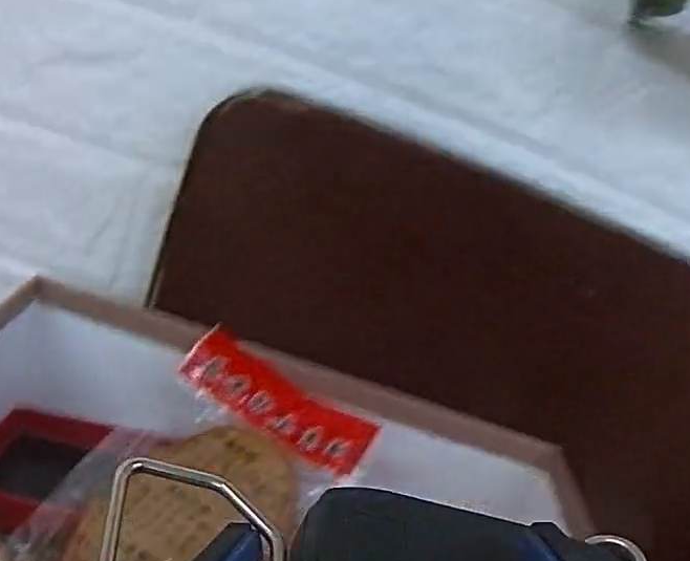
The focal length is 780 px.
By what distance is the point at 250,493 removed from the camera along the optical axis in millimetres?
333

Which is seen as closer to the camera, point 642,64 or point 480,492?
point 642,64

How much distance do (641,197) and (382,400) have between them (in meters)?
0.176

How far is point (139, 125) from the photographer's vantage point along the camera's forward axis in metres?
0.387

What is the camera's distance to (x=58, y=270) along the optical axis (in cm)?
41.0

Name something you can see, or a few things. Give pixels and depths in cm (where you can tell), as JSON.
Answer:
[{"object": "small round ring", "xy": [615, 552]}, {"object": "red label", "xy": [279, 415], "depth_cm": 37.7}, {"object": "small red case", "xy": [22, 473], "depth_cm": 37.0}, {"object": "dark brown board", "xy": [578, 358], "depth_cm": 40.4}, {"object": "triangular metal ring", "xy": [179, 515]}]

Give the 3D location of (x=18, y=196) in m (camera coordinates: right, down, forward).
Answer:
(-0.177, -0.048, 0.397)

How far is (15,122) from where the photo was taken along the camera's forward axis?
1.260 ft

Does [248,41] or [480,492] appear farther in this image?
[480,492]

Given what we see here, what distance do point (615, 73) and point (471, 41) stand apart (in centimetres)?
7.6

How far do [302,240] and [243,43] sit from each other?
0.103 metres

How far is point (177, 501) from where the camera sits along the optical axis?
12.55 inches

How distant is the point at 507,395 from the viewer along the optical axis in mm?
412

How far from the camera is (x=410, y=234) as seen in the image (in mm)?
388

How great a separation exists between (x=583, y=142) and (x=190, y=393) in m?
0.237

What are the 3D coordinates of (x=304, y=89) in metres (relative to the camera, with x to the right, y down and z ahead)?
(-0.021, -0.095, 0.381)

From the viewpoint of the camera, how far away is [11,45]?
37.1cm
